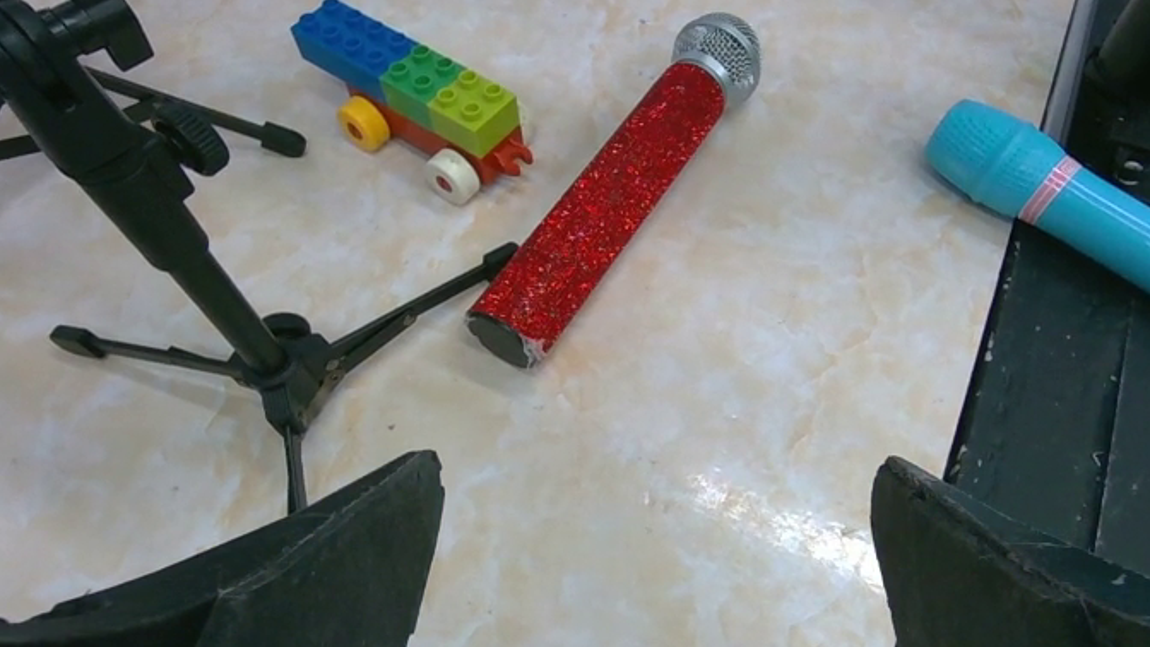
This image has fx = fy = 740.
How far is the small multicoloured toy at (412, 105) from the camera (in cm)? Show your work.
Physical size ≈ 14.2 cm
Edge pixels: (293, 34), (519, 170)
Size in pixels = √((519 - 293)² + (170 - 34)²) = 264 px
Distance from the camera = focal length × physical size / size in pixels = 740 × 14.2 / 264 = 39.8 cm
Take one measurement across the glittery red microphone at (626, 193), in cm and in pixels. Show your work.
Physical size ≈ 3.8 cm
Edge pixels: (588, 164), (651, 212)
Size in pixels = √((651 - 588)² + (212 - 164)²) = 79 px
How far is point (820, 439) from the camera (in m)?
0.34
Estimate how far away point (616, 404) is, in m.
0.34
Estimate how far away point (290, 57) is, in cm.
44.3
